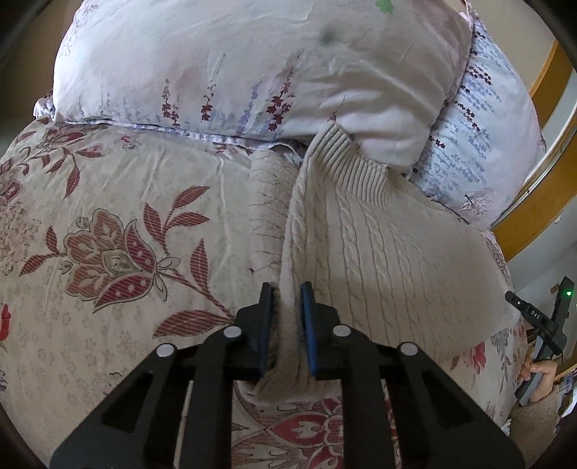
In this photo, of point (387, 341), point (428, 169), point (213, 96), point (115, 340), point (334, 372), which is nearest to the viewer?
point (334, 372)

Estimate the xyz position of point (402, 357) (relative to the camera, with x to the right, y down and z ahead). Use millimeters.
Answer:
(40, 42, 61)

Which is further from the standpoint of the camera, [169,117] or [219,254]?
[169,117]

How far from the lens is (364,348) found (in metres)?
0.067

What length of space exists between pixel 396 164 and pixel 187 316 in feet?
0.879

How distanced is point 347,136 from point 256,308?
19.2 centimetres

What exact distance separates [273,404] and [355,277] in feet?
0.331

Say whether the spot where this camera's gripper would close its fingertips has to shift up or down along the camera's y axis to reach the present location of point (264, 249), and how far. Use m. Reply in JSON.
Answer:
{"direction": "up", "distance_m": 0.026}

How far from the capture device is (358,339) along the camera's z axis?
2.83 inches

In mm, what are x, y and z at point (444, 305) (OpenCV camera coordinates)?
(167, 73, 184)

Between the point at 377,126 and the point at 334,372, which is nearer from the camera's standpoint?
the point at 334,372

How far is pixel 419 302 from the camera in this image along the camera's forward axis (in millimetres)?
167

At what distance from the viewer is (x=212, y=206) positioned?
16.5cm

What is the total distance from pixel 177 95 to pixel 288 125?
108 millimetres

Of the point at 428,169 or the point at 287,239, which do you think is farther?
the point at 428,169

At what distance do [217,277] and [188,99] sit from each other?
5.99 inches

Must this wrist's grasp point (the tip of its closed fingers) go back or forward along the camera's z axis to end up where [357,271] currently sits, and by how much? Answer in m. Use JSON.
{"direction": "forward", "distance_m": 0.024}

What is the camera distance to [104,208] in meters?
0.124

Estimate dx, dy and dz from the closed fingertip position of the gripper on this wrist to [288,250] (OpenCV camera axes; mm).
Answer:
(1, -26, 0)

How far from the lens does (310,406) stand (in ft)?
0.341

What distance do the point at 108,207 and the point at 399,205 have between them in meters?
0.293

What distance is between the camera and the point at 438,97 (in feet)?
0.684

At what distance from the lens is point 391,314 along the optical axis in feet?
0.483

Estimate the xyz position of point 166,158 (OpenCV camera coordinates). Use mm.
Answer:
(-111, -71, 174)

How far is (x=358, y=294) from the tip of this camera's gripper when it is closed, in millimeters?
52

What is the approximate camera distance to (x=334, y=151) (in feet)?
0.660

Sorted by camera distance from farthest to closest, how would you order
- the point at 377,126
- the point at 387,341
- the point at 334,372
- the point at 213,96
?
1. the point at 377,126
2. the point at 213,96
3. the point at 387,341
4. the point at 334,372
